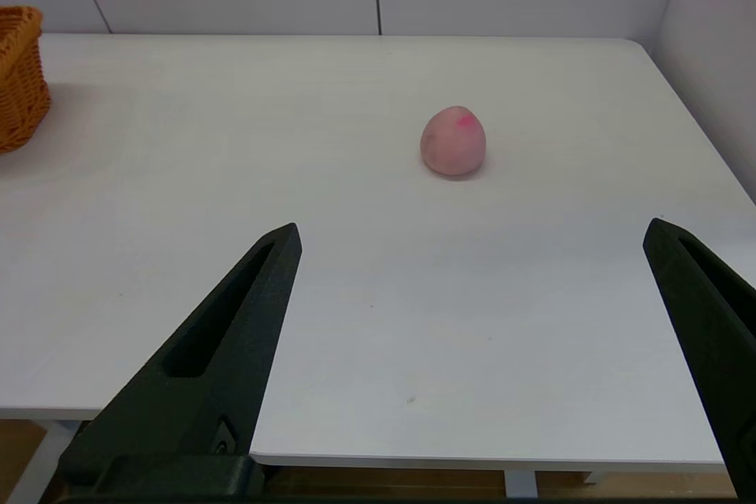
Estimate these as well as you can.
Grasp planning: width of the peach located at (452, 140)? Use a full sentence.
In reality, the peach located at (452, 140) is 5.9 centimeters wide.
